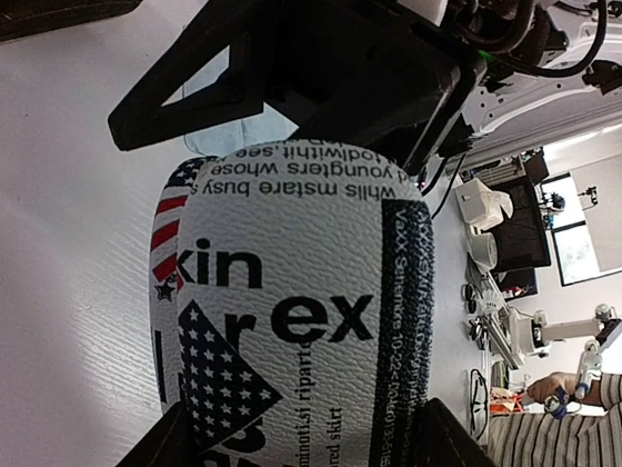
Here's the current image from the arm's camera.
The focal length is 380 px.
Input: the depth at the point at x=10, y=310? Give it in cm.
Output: Around 15.8 centimetres.
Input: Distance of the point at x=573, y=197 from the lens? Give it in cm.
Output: The camera is 446.2 centimetres from the point at x=573, y=197.
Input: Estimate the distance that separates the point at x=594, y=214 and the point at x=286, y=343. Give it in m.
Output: Straight line: 5.677 metres.
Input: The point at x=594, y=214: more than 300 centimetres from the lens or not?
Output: yes
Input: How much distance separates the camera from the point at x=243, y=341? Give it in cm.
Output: It's about 7.6 centimetres away.
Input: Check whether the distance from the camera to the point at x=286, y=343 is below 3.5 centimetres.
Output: no
